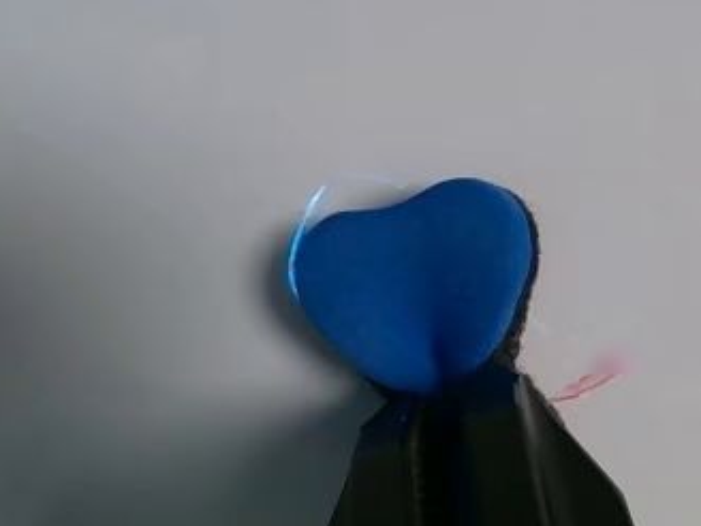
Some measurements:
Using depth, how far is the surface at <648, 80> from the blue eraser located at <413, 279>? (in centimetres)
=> It comes to 6.4 centimetres.
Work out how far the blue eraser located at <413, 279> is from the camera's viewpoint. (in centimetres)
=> The blue eraser located at <413, 279> sits about 13.2 centimetres away.
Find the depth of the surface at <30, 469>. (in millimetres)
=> 184 millimetres.
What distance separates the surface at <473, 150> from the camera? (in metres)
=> I'd estimate 0.162 metres.
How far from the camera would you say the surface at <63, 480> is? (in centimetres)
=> The surface at <63, 480> sits about 18.3 centimetres away.
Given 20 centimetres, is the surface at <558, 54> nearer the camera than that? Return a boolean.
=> true
